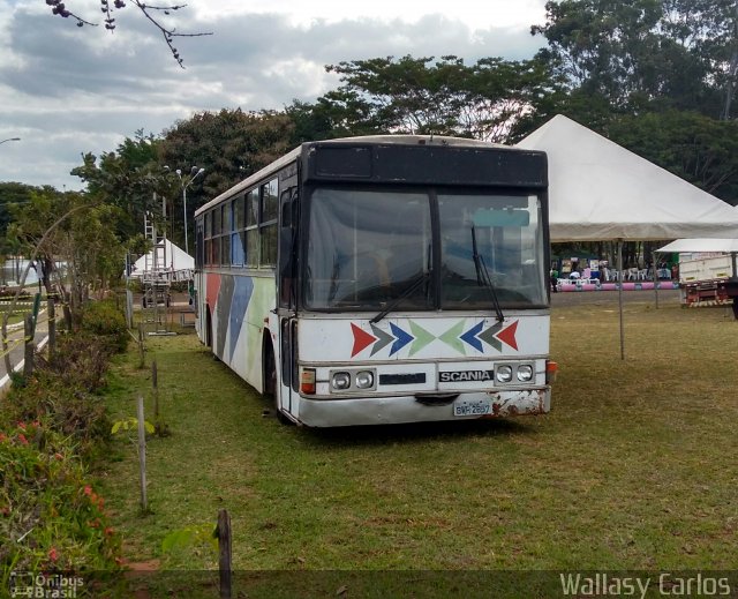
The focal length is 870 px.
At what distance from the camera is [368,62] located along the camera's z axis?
126 feet

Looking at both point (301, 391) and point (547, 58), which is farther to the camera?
point (547, 58)

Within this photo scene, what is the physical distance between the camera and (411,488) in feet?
22.0

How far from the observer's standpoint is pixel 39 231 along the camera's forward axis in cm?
1756

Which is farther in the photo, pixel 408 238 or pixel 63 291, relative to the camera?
pixel 63 291

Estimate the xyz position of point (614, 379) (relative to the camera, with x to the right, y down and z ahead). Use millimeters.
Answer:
(3445, 1118, 12289)

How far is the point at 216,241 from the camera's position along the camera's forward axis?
14.5 m

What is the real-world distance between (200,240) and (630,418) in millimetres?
10009

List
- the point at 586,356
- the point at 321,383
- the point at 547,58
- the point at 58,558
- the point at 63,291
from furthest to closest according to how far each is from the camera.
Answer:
the point at 547,58, the point at 63,291, the point at 586,356, the point at 321,383, the point at 58,558

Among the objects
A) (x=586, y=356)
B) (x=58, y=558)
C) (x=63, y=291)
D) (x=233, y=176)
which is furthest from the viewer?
(x=233, y=176)

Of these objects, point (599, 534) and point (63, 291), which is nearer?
point (599, 534)

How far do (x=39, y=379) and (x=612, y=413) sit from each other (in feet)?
20.1

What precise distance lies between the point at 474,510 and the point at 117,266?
22.9 meters

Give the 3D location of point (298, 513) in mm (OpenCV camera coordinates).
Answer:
(-500, 1505, 6168)

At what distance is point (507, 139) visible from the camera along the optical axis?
129 ft

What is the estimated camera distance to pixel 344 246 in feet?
25.4

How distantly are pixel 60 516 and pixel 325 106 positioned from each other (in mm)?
37651

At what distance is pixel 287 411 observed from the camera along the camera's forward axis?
8.53m

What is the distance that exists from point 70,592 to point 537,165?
236 inches

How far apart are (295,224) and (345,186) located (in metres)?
0.56

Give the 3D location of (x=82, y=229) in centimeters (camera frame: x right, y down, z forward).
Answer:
(-670, -165, 2045)

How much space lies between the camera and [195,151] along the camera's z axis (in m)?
44.6

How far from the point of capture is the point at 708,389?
11102mm
